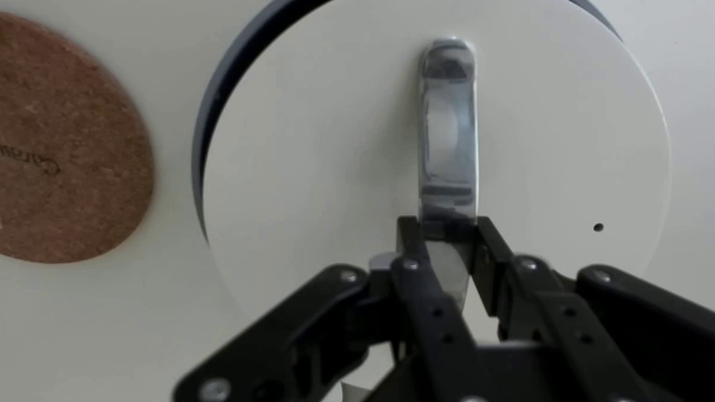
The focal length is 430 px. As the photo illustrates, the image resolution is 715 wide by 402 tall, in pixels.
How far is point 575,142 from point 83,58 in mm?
293

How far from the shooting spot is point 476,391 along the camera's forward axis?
72mm

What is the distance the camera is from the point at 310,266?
0.691ft

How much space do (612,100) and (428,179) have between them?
0.083 metres

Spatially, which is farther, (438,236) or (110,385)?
(110,385)

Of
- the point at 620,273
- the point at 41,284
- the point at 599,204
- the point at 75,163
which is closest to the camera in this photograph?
the point at 620,273

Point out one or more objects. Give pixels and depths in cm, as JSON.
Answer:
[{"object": "off-centre white lid", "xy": [313, 133], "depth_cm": 18.4}]

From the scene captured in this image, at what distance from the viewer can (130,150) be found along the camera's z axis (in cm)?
30.6

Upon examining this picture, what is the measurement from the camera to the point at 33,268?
36.1 centimetres

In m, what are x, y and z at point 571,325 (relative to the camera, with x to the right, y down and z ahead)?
(0.046, 0.027, 0.092)

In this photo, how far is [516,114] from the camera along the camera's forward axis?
177mm

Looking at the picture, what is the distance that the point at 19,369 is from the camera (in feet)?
1.348

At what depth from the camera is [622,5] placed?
10.78 inches

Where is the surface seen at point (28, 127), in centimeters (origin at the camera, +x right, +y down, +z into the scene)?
(-22.5, -5.0, 29.9)

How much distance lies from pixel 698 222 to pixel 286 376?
383 mm

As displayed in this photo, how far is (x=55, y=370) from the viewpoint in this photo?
1.346 feet

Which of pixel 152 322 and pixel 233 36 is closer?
pixel 233 36

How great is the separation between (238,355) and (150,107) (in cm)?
26.0
